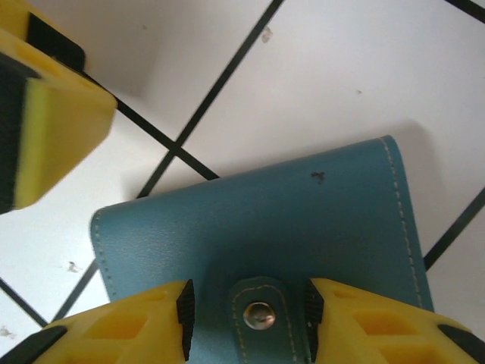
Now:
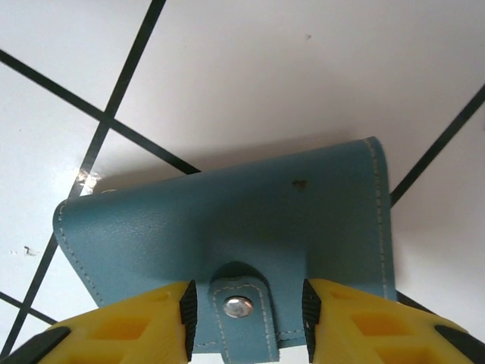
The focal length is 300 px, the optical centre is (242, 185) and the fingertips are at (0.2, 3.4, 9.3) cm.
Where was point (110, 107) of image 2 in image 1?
[180, 138]
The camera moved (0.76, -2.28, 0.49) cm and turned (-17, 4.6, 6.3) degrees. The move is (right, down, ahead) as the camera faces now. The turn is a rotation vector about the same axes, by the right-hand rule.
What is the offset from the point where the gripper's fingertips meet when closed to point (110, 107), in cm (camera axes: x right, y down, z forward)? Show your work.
In image 1: (180, 138)
Lens distortion: small
With the camera's turn undone = (180, 138) rotated by (17, -4.6, -6.3) degrees = (136, 47)
Parallax in y = 47 - 107 = -60 px
Pixels from centre = 47 - 185 = -138 px
Depth = (focal length * move down - pixels from centre * move ahead) / parallax = (300 * (-2.28) - (-138) * 0.49) / (-60) = (-684 - (-67.62)) / (-60) = -616.38 / (-60) = 10.3 cm
Right of the camera = (x - centre x) * depth / focal length = (110 - 242) * 10.3 / 300 = -4.5 cm
Down from the camera = (y - centre y) * depth / focal length = (107 - 185) * 10.3 / 300 = -2.7 cm
Offset = (right, down, depth) - fingertips = (-4.5, -2.7, 10.3) - (0.2, 3.4, 9.3) = (-4.7, -6.1, 1.0) cm
If I closed now, would that point be between the fingertips? no
